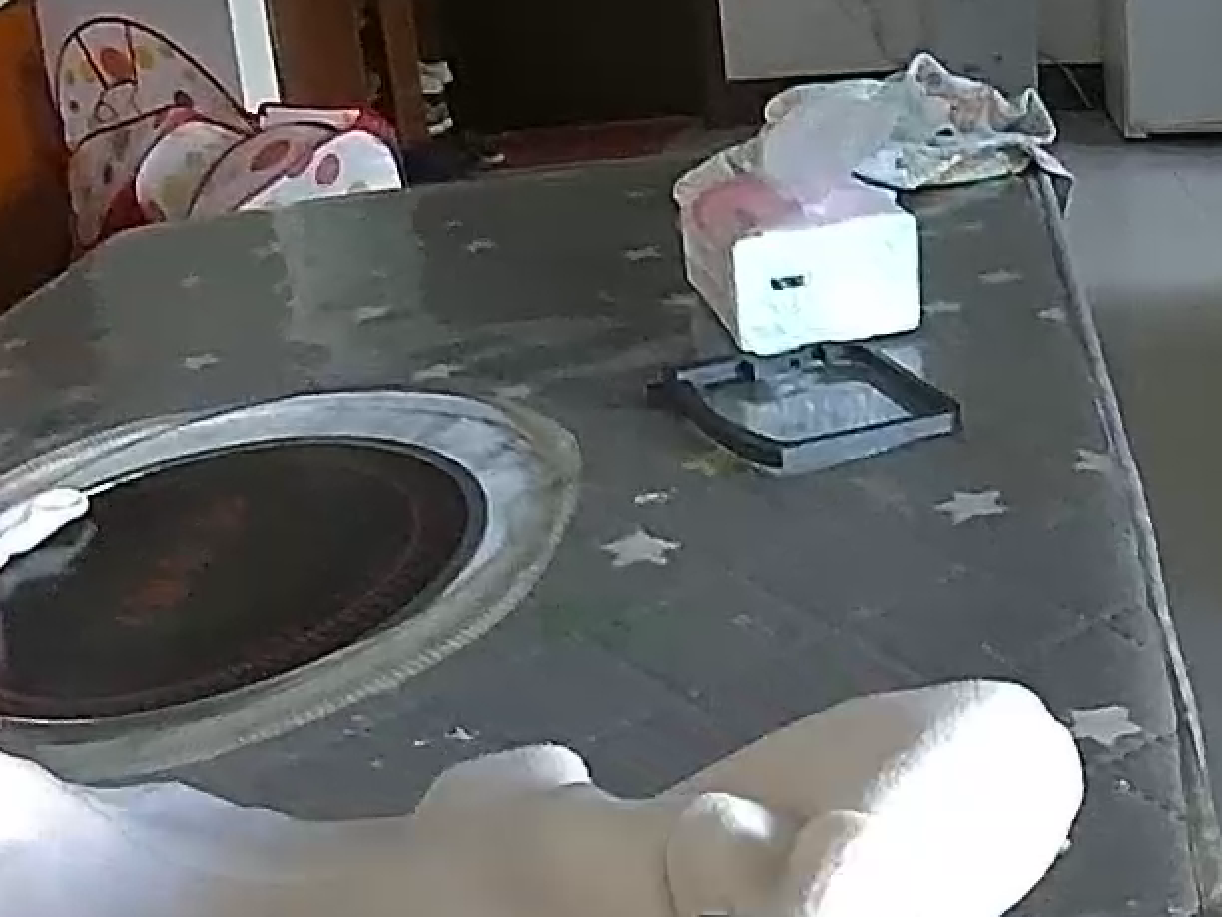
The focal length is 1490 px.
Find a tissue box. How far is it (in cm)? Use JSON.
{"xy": [781, 290], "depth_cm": 63.4}
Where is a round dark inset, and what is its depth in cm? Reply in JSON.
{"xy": [226, 570], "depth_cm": 52.0}
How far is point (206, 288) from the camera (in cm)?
87.3
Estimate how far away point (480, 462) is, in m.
0.582
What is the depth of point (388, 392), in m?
0.667
